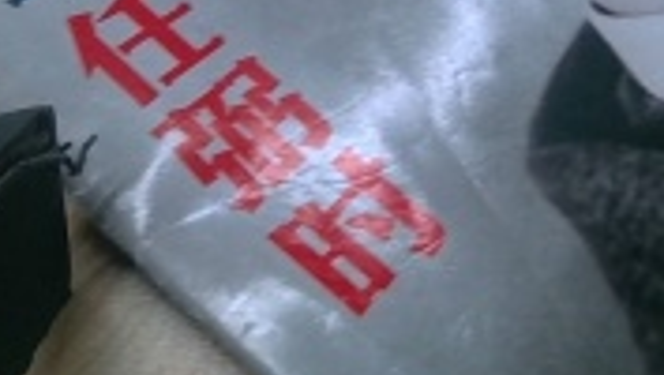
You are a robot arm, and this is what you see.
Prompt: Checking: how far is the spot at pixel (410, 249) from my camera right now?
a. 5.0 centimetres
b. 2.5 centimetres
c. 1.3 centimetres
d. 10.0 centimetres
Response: d

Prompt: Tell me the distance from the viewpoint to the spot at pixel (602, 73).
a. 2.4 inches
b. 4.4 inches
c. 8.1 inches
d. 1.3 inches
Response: b

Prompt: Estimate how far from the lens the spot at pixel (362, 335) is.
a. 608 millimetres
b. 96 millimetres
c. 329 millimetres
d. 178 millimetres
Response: b

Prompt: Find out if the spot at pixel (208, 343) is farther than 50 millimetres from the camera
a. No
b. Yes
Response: b

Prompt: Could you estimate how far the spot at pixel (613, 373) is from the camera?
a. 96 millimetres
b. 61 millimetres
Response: a

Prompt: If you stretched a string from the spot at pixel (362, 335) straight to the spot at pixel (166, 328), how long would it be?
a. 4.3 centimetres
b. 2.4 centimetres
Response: b

